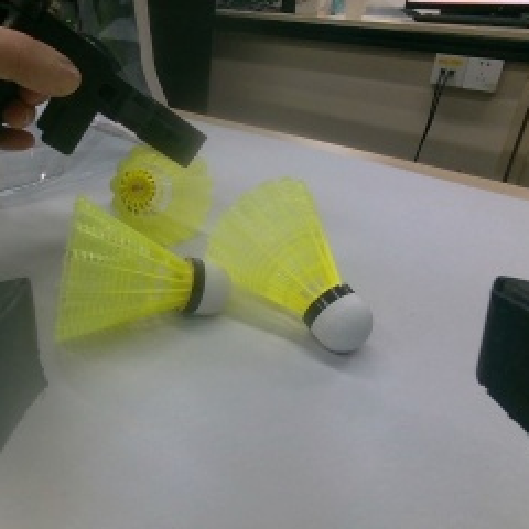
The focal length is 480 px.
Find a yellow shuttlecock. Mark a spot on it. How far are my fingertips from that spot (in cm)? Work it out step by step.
Where the fingertips would meet: at (253, 291), depth: about 11.2 cm
Yellow shuttlecock: at (270, 247), depth: about 22.5 cm
Ahead = object depth - fingertip depth = 22.5 - 11.2 = 11.3 cm
Right of the fingertips: about 1.7 cm
Down from the fingertips: about -1.4 cm
Total distance = sqrt(ahead^2 + right^2 + down^2) = sqrt(11.3^2 + 1.7^2 + (-1.4)^2) = 11.5 cm
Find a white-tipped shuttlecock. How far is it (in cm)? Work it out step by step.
Position in the image: (162, 192)
Edges: (117, 169), (206, 213)
Size in pixels = sqrt((206 - 117)^2 + (213 - 169)^2) = 99 px
Real size: about 6.2 cm
Distance from the camera = focal length * real size / size in pixels = 480 * 6.2 / 99 = 30.1 cm
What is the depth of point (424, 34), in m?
1.391
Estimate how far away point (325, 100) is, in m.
1.654
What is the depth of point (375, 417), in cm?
18.0
